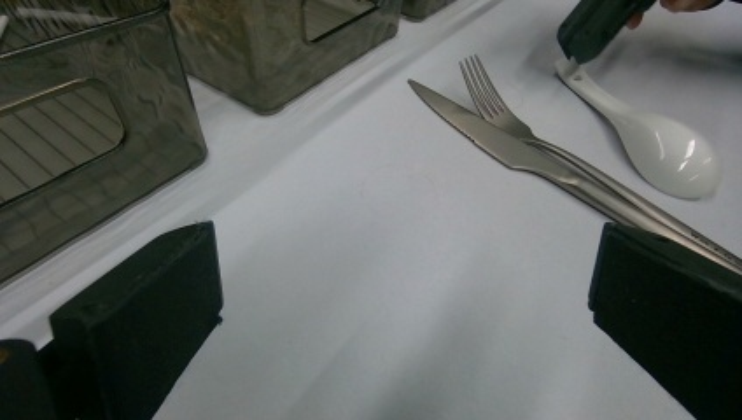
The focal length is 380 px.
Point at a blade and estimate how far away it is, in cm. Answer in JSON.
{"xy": [517, 154], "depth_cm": 21.9}
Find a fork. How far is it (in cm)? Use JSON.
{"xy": [496, 112], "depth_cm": 24.6}
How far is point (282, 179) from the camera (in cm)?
19.7
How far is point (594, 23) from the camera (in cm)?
23.7
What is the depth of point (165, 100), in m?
0.16
